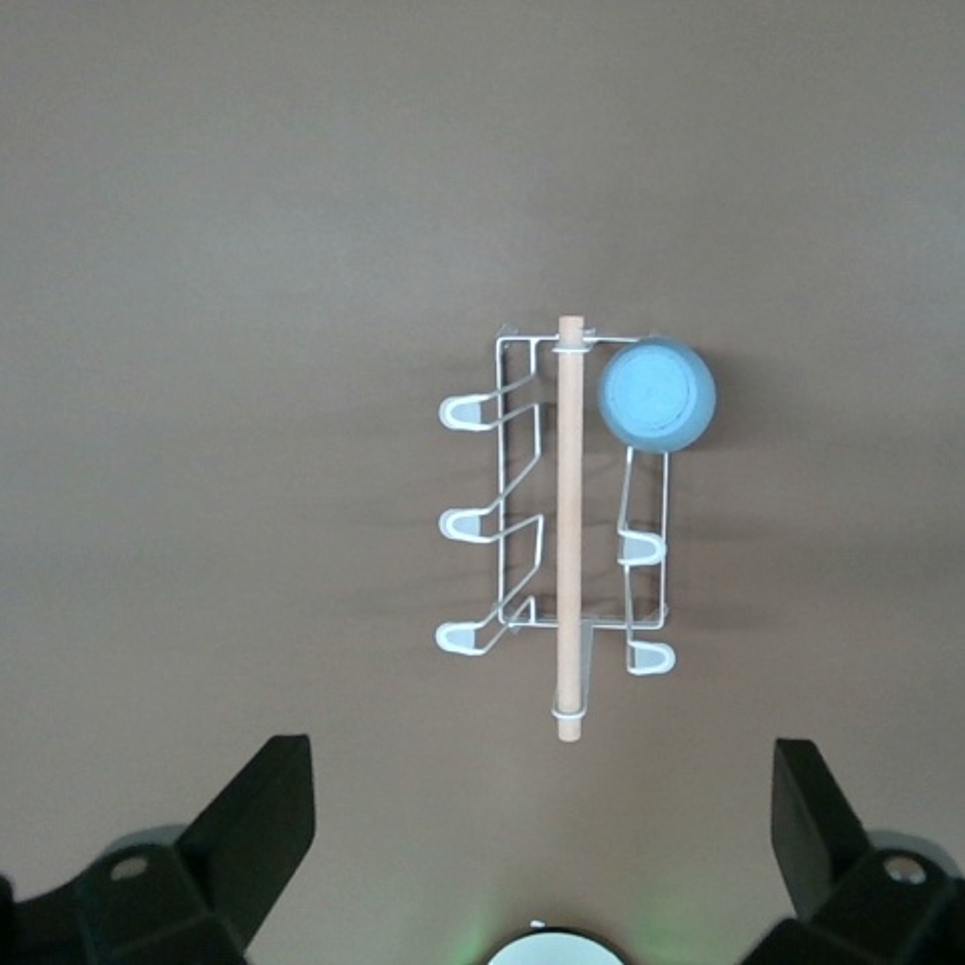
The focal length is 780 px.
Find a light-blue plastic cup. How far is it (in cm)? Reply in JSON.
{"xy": [654, 387], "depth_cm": 44.3}
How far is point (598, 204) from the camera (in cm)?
57.5
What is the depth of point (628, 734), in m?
0.659
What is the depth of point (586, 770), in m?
0.667
